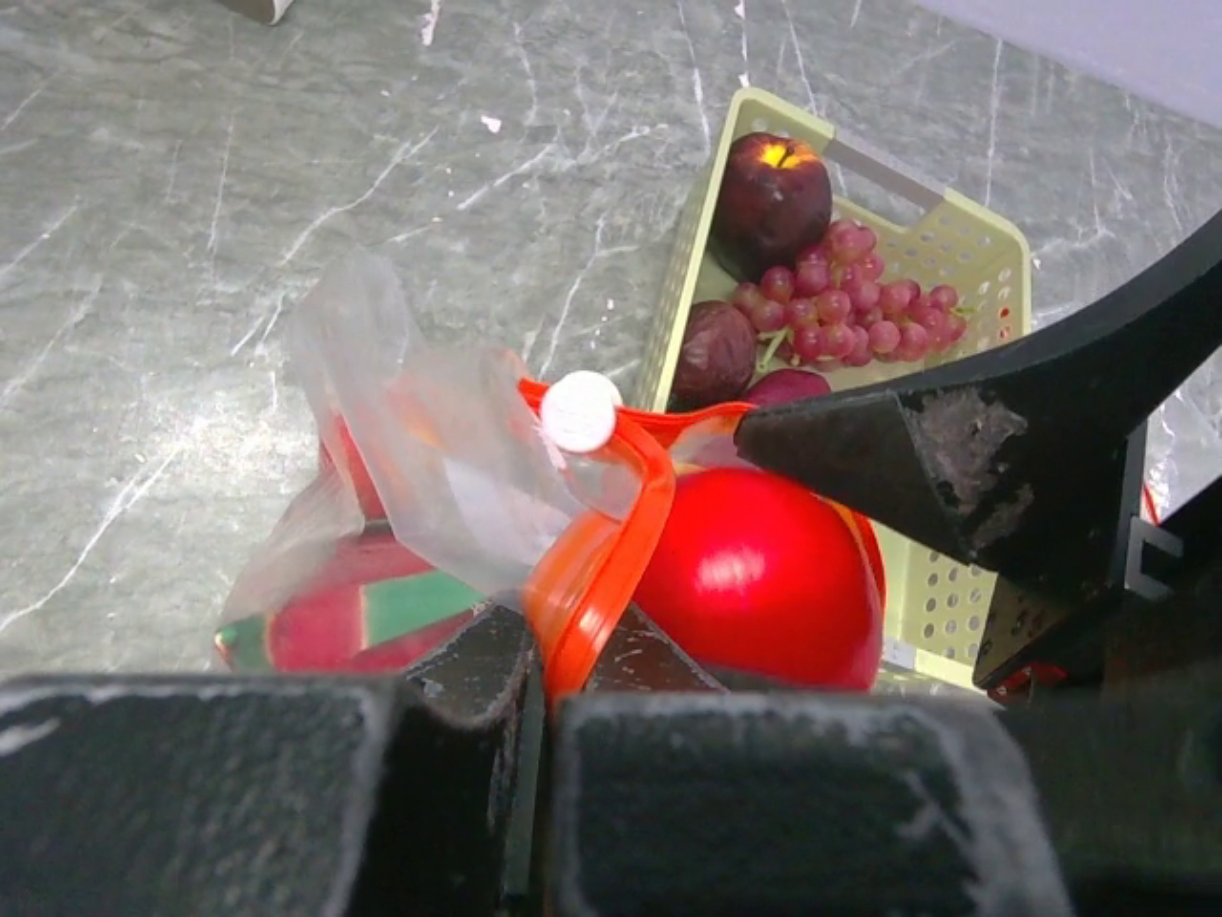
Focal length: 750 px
Tell me how wide the food located at <774, 199> is.
Options: 0.06 meters | 0.02 meters | 0.12 meters | 0.03 meters
0.06 meters
